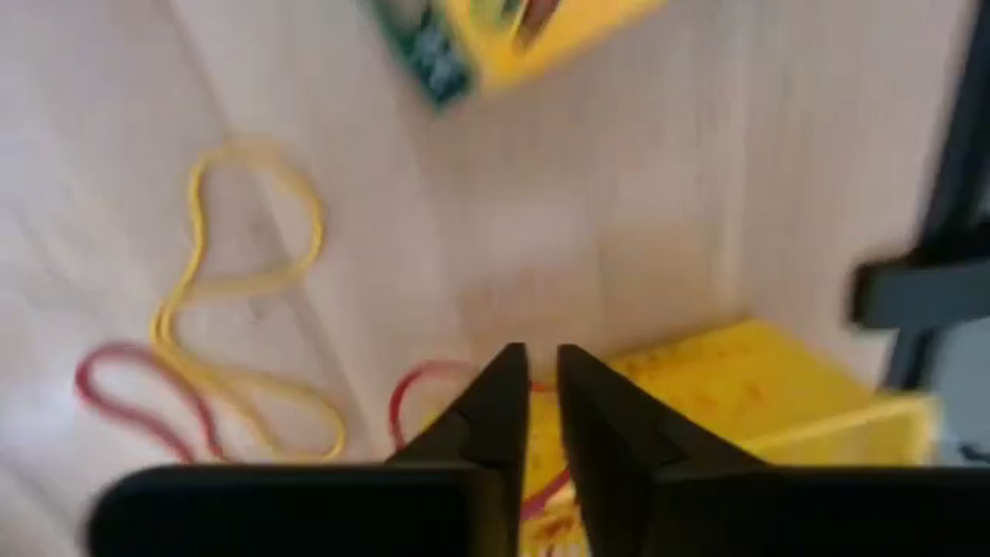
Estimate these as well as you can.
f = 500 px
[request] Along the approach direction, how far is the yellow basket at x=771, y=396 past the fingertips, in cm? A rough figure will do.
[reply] The yellow basket at x=771, y=396: 2 centimetres.
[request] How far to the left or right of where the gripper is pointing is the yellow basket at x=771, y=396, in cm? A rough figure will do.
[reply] Maybe 6 centimetres to the right.
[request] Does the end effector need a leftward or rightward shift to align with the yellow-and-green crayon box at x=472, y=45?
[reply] Confirmed: left.
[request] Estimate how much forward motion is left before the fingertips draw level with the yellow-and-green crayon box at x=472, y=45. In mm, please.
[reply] The yellow-and-green crayon box at x=472, y=45 is 13 millimetres ahead.
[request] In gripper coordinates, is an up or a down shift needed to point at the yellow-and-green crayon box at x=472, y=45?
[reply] Move the gripper up.
